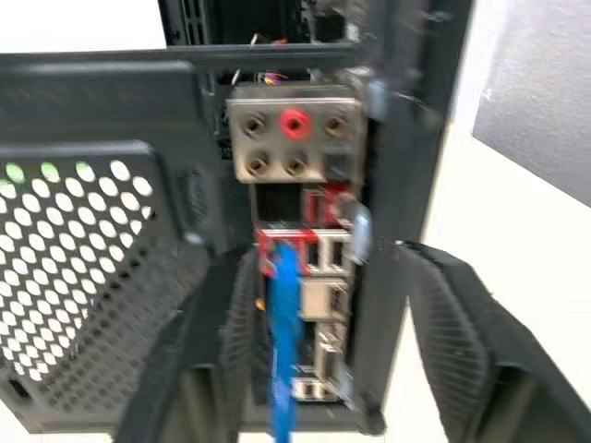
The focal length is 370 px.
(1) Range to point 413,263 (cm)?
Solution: Point 413,263 lies at roughly 8.9 cm from the camera.
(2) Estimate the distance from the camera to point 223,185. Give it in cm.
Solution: In this image, the depth of point 223,185 is roughly 12.0 cm.
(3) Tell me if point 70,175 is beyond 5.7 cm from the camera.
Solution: yes
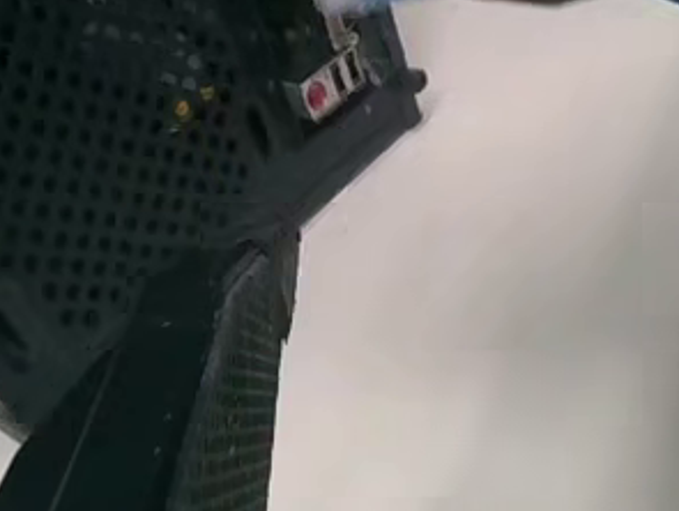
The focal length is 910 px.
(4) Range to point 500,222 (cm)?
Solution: Point 500,222 lies at roughly 30.5 cm from the camera.
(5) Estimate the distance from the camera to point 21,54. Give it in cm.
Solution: In this image, the depth of point 21,54 is roughly 23.8 cm.
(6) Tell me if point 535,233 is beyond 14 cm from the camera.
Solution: yes
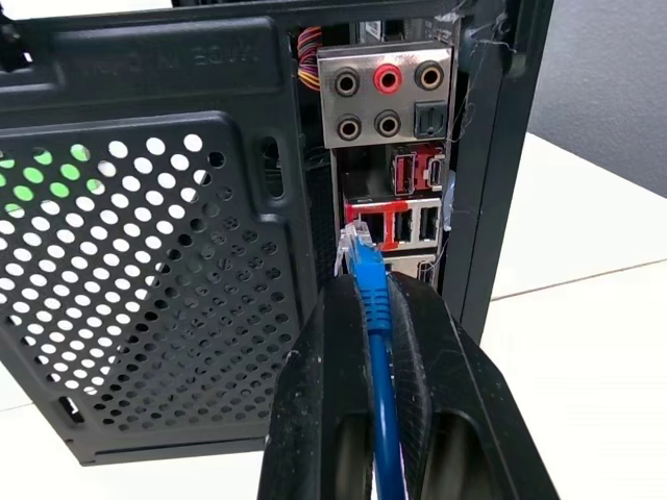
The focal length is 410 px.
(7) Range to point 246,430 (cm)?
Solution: Point 246,430 lies at roughly 19.8 cm from the camera.
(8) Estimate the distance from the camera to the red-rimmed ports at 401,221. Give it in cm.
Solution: In this image, the depth of the red-rimmed ports at 401,221 is roughly 14.4 cm.
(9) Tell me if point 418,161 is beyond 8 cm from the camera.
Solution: yes
